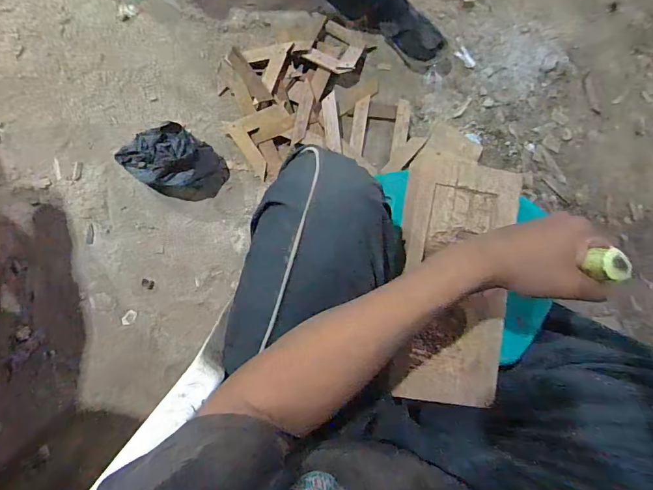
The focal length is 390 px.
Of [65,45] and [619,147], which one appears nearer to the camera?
[65,45]

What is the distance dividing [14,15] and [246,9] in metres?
0.553

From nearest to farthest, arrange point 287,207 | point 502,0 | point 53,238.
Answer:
point 287,207 → point 53,238 → point 502,0

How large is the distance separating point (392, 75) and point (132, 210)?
2.539 ft

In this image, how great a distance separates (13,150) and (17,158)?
2.2 centimetres

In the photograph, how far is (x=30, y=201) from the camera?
90.5 centimetres

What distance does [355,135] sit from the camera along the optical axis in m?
1.039

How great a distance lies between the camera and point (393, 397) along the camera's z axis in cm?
46.1

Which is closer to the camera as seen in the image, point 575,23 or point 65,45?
point 65,45

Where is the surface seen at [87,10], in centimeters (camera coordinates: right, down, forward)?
(-59.4, -58.1, 96.2)

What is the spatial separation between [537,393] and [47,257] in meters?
1.022

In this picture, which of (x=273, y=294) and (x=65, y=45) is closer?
(x=273, y=294)

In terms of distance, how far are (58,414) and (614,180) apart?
156.3cm

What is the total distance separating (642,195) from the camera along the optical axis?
42.64 inches

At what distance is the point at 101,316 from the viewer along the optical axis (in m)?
0.922

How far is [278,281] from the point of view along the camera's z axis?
37.2 cm

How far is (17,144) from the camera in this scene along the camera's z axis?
90.9cm

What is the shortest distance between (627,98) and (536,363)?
3.552 feet

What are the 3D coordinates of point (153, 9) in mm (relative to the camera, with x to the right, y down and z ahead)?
(-441, -600, 990)

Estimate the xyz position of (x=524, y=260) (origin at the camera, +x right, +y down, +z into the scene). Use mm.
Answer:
(171, 13, 342)

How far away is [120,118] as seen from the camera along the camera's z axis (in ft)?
3.139

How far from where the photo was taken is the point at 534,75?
1.177 meters

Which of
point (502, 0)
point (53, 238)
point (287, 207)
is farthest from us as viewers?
point (502, 0)
